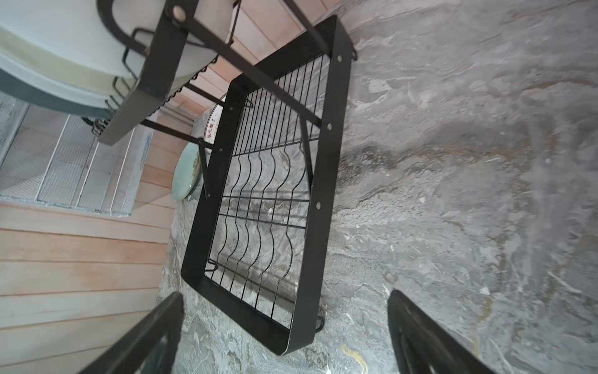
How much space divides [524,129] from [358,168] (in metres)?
0.152

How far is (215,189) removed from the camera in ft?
1.485

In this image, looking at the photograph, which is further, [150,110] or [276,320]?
[276,320]

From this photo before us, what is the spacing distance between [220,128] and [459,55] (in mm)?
408

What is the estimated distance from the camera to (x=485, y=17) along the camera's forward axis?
22.6 cm

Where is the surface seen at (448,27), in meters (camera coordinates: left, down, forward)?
(-0.196, -0.174, 0.249)

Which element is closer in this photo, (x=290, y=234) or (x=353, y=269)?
(x=353, y=269)

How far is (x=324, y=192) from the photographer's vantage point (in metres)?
0.256

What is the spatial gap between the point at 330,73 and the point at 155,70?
0.677ft

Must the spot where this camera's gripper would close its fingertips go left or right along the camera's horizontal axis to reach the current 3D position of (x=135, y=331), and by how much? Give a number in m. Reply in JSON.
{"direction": "left", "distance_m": 0.046}

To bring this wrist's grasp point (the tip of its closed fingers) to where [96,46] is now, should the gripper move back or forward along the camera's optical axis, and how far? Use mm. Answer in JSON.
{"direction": "forward", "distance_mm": 34}

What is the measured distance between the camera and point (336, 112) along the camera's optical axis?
27.9 cm

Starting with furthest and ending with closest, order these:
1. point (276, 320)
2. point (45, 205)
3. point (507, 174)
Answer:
point (45, 205) → point (276, 320) → point (507, 174)

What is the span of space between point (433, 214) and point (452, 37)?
19.6cm

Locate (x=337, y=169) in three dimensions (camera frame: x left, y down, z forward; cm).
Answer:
(-7.1, -1.9, 28.0)

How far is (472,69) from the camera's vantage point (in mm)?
222

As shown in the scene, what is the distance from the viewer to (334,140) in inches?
10.82

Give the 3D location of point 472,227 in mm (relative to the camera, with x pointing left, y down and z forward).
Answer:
(-172, 37, 191)

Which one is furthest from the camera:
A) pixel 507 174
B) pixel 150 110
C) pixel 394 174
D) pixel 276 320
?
pixel 276 320

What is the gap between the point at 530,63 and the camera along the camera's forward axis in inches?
7.56

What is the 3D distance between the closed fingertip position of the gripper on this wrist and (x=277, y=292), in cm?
25.5

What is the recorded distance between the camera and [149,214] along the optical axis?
0.725 m

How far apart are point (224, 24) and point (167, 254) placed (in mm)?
673

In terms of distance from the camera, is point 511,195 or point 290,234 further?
point 290,234

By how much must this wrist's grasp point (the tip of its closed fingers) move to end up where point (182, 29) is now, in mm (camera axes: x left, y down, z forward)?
(69, -150, 50)

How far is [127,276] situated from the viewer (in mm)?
661

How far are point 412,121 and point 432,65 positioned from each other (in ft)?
0.223
